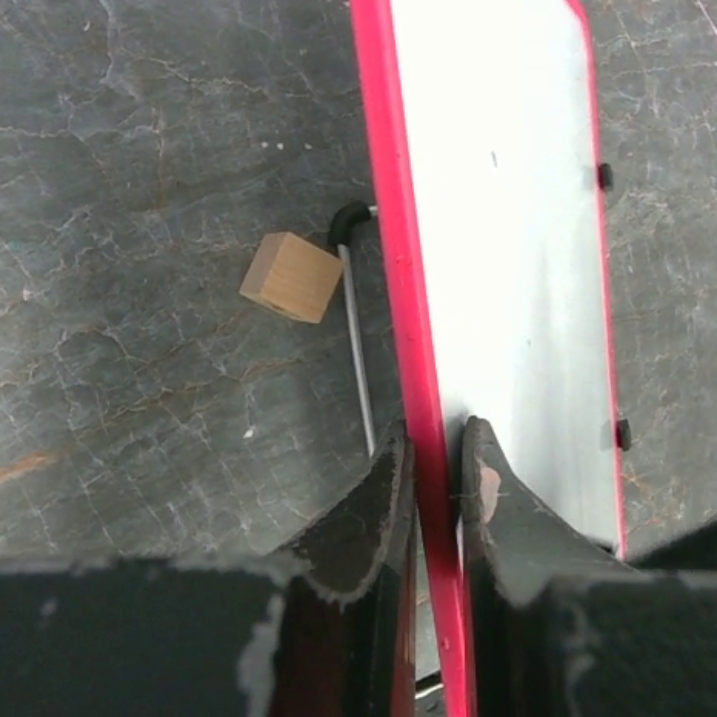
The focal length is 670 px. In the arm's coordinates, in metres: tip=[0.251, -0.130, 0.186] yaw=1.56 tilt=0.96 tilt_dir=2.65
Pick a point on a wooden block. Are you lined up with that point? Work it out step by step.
Wooden block: at (293, 277)
Where the gripper would land if lowered vertically: (223, 369)
Offset right in the picture ≈ 0.023 m
Offset up in the picture ≈ 0.040 m
Picture right, in the arm's axes = (cos(yaw), sin(yaw)) = (cos(1.56), sin(1.56)) = (0.011, 1.000)
Picture up, in the arm's axes = (-sin(yaw), cos(yaw)) = (-1.000, 0.011)
Move = offset right * picture right + offset up * picture up = 0.023 * (0.011, 1.000) + 0.040 * (-1.000, 0.011) = (-0.040, 0.023) m
New position = tip + move = (0.251, -0.130) + (-0.040, 0.023) = (0.211, -0.107) m
Distance to move = sqrt((-0.040)^2 + 0.023^2) = 0.046 m
Lined up (within 0.02 m)? 0.046 >= 0.02, so no
